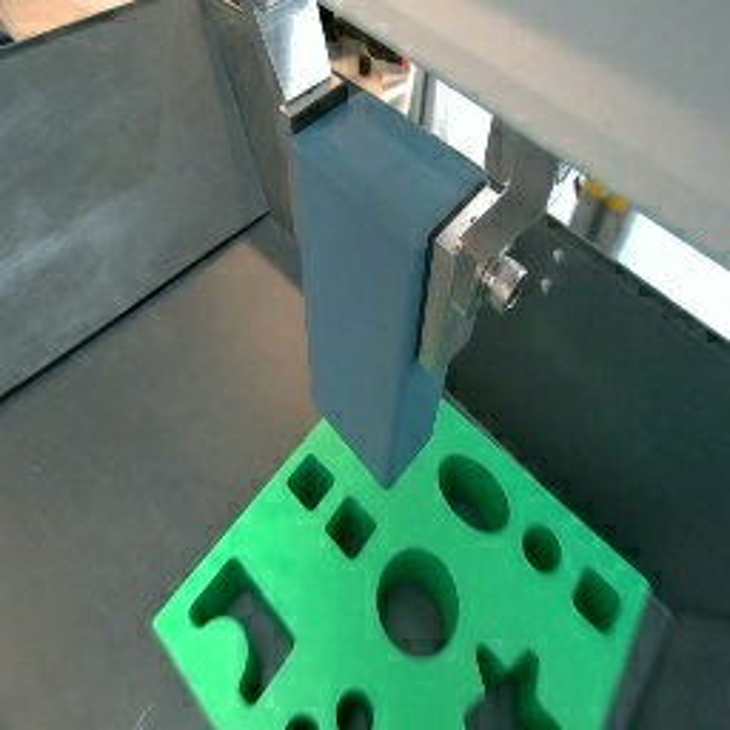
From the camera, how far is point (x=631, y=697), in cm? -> 30.4 centimetres
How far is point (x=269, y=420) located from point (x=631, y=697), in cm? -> 31.6 centimetres
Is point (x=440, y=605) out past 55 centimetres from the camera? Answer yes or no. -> No
